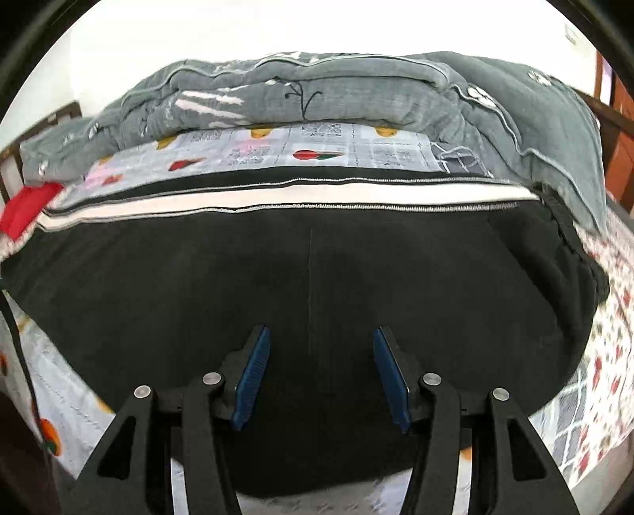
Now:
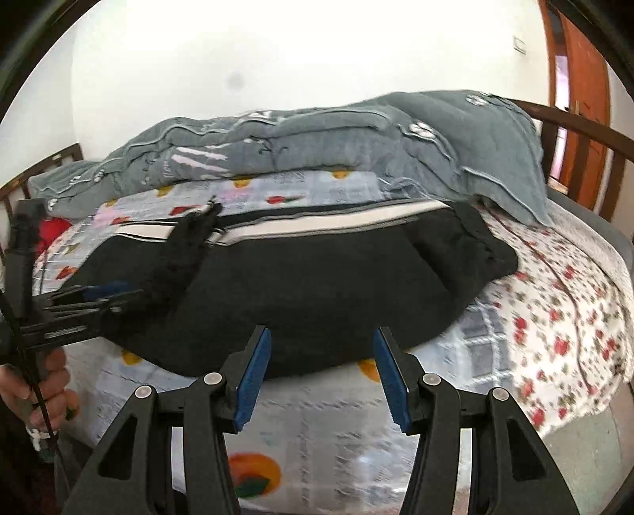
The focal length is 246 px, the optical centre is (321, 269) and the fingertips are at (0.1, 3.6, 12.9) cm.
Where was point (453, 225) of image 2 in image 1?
[553, 228]
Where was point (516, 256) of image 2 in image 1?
[607, 282]
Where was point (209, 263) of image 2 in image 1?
[214, 234]
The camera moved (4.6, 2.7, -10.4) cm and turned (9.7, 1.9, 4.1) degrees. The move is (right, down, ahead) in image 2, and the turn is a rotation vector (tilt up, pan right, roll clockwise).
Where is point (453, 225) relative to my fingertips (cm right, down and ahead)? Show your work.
In image 1: (553, 228)
Lens distortion: too large to triangulate
Estimated depth: about 26.1 cm
Right of the camera: about 15.8 cm
Down from the camera: about -5.3 cm
Offset = (right, down, depth) - fingertips = (15.8, -5.3, 26.1) - (0.1, 3.6, 12.9) = (15.7, -8.9, 13.2) cm
Between the fingers? no
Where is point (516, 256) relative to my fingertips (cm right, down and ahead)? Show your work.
In image 1: (607, 282)
Lens distortion: too large to triangulate
Estimated depth: about 21.5 cm
Right of the camera: about 22.3 cm
Down from the camera: about -1.5 cm
Offset = (right, down, depth) - fingertips = (22.3, -1.5, 21.5) - (0.1, 3.6, 12.9) = (22.2, -5.1, 8.6) cm
Between the fingers? no
